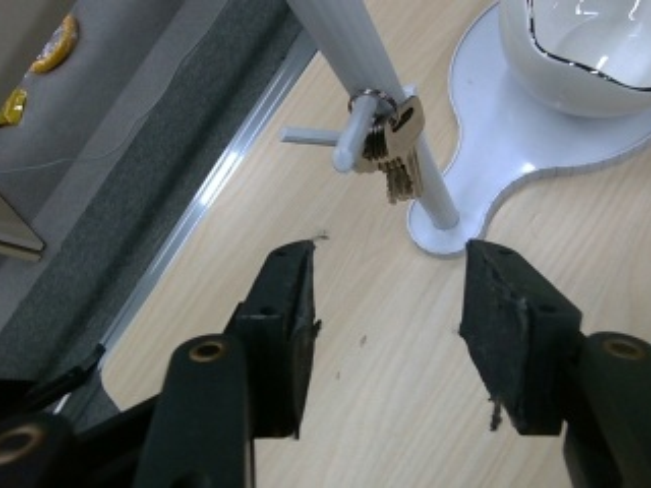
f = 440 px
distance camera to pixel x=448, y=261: 32.7 cm
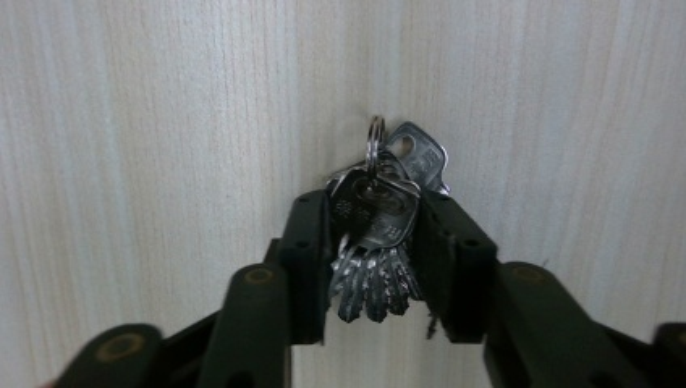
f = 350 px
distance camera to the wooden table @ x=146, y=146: 10.3 cm
